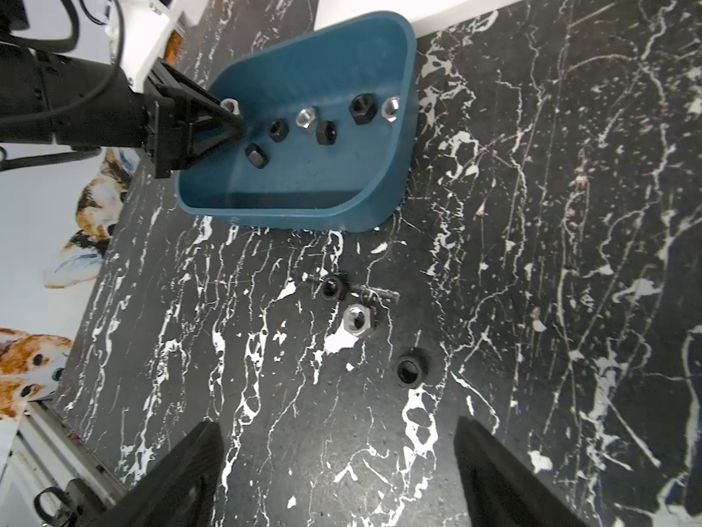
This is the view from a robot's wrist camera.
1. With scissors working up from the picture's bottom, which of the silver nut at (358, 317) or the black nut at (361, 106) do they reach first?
the silver nut
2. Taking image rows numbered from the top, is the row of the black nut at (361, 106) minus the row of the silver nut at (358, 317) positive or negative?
negative
